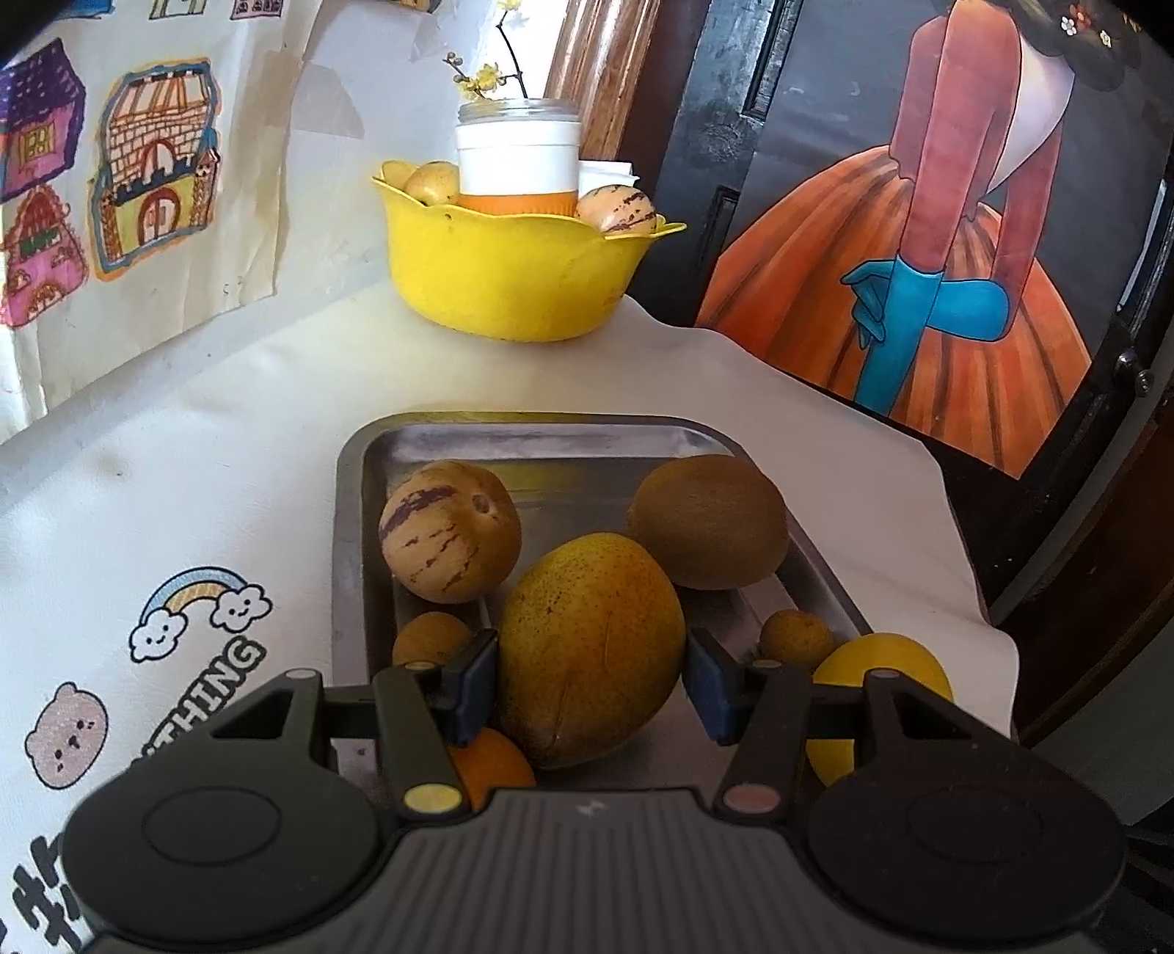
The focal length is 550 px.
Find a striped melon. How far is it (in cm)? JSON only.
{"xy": [448, 531], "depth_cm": 16.3}
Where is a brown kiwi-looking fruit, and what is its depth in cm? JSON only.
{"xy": [708, 522], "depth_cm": 20.1}
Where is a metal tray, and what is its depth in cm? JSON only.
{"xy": [348, 558], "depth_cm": 17.5}
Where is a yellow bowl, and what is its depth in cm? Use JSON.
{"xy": [514, 271], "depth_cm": 29.2}
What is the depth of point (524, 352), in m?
0.35
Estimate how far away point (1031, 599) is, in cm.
75.4
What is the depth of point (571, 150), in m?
0.29
